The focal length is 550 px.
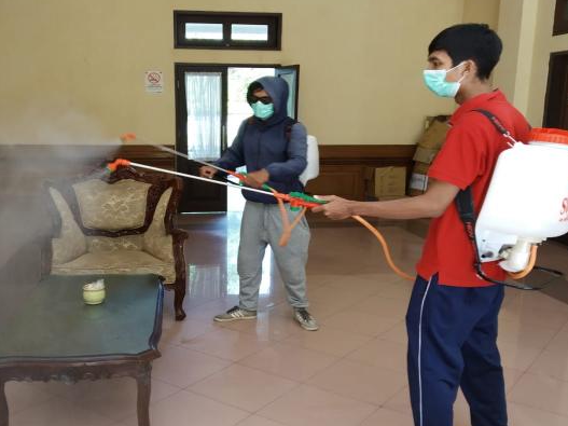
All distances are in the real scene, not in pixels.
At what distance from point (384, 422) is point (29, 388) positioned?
1702 millimetres

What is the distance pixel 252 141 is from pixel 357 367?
1.42m

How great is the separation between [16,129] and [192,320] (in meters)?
4.50

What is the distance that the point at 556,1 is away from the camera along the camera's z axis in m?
5.93

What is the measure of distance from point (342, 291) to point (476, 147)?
2.73 m

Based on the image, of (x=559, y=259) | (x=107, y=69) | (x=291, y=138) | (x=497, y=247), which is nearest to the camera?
(x=497, y=247)

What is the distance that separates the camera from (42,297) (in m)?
2.63

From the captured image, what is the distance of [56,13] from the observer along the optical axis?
662cm

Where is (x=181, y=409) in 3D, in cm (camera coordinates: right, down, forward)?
(-47, 90, 248)

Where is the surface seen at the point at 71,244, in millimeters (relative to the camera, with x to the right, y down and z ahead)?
(-1395, 205, 3522)

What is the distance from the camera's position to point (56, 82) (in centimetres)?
674

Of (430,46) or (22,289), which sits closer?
(430,46)

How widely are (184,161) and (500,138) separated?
19.2 ft

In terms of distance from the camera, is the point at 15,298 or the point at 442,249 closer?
the point at 442,249

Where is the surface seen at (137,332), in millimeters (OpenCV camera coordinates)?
(-613, 500, 2249)

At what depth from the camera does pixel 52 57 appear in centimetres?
669

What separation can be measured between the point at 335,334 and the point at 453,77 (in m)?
2.01

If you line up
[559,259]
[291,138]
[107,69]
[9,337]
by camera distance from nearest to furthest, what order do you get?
[9,337]
[291,138]
[559,259]
[107,69]

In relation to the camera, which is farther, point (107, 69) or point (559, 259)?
point (107, 69)

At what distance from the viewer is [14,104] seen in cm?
664

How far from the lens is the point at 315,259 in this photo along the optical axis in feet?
17.1

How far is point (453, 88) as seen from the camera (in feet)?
5.96

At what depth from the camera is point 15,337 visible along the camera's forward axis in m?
2.16
